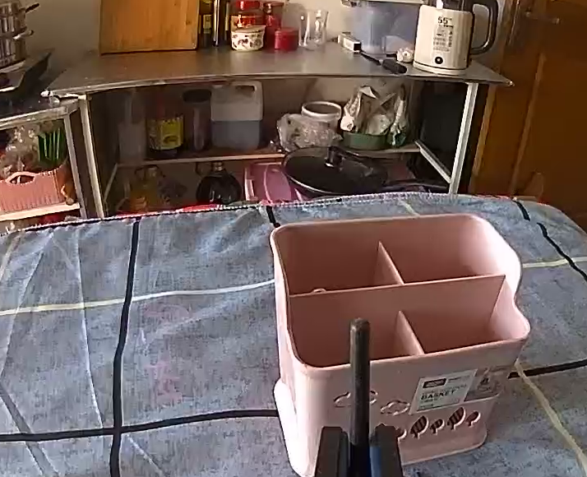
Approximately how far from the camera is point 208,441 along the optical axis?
0.334 metres

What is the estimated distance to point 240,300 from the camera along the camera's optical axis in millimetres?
459

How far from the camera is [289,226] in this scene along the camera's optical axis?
0.317m

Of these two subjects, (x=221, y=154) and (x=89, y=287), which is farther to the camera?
(x=221, y=154)

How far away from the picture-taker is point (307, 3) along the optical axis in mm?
1511

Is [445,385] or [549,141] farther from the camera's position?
[549,141]

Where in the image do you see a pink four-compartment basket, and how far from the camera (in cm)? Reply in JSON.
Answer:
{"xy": [475, 361], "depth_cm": 27.5}

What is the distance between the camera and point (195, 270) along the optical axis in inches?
19.82

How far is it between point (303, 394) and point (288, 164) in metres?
1.218

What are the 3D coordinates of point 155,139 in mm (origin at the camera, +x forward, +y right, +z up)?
(1524, -432, 314)

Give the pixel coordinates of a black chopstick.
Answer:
(360,369)

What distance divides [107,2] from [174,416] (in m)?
1.412

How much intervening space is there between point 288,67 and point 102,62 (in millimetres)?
539

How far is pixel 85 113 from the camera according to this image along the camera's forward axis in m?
1.141

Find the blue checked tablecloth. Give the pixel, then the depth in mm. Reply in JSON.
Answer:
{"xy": [80, 361], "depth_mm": 395}

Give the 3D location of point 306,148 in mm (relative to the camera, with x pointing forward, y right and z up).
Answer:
(1526, 35, 274)

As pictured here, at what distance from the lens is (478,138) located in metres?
1.496

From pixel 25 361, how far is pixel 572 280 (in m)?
0.564

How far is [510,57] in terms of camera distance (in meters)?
1.329

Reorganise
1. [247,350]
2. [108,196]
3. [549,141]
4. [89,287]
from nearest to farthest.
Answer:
[247,350]
[89,287]
[108,196]
[549,141]
